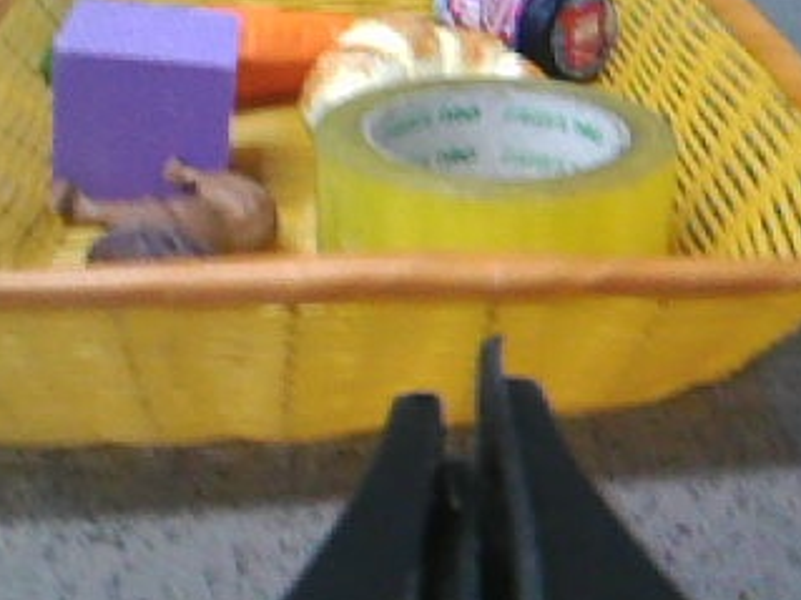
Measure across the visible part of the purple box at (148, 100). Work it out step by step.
True span: about 6.0 cm
Edge pixels: (52, 93), (233, 107)
Apparent span = sqrt((233 - 52)^2 + (107 - 93)^2) = 182 px
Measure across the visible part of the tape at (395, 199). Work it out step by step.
True span: about 10.2 cm
Edge pixels: (317, 162), (673, 169)
Apparent span = sqrt((673 - 317)^2 + (169 - 162)^2) = 356 px
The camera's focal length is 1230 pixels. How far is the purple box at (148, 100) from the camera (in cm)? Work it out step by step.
Distance = focal length * true span / apparent span = 1230 * 6.0 / 182 = 40.5 cm
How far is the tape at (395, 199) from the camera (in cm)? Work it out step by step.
Distance = focal length * true span / apparent span = 1230 * 10.2 / 356 = 35.2 cm
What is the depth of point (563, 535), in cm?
8.5
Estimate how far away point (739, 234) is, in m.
0.37
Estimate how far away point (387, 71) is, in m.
0.47
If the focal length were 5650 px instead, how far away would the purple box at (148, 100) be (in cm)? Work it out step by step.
Distance = focal length * true span / apparent span = 5650 * 6.0 / 182 = 186.3 cm
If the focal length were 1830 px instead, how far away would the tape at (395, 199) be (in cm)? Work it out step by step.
Distance = focal length * true span / apparent span = 1830 * 10.2 / 356 = 52.4 cm
